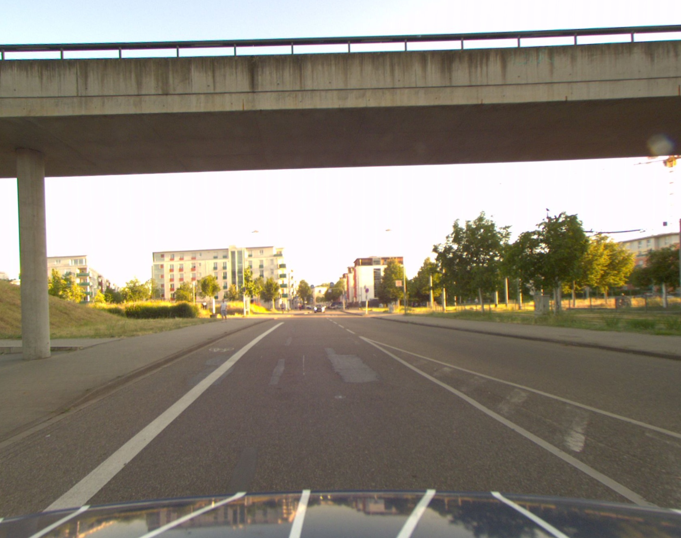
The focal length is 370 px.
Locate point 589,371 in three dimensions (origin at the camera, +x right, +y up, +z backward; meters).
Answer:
(5.56, -2.36, -8.69)

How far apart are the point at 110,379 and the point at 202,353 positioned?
4291 millimetres

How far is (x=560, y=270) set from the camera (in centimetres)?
2059

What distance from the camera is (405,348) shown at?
12.3 m

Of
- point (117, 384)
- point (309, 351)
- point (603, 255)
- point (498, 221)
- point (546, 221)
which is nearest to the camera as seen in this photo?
point (117, 384)

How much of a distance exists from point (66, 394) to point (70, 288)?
93.8ft

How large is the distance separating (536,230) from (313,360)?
1650cm

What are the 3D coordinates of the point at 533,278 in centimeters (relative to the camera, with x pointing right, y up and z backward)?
(1058, -65, -2159)

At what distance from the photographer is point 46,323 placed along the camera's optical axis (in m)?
9.09

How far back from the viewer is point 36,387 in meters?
6.28

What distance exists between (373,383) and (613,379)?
15.6 feet

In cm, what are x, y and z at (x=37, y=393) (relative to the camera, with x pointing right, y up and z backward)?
(-541, -220, -589)

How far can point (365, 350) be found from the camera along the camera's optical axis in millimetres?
11924

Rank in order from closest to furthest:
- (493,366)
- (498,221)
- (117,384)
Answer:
(117,384)
(493,366)
(498,221)

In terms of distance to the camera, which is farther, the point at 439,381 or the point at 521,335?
the point at 521,335

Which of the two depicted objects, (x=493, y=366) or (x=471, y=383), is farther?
(x=493, y=366)

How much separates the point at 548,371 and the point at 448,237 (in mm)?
21635

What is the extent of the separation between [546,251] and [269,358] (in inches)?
683

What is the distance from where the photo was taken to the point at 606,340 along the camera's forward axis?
531 inches

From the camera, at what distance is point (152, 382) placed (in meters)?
7.28

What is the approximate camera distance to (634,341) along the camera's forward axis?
1306 cm

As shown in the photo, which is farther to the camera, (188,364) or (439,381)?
(188,364)

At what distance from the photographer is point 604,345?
41.0 ft
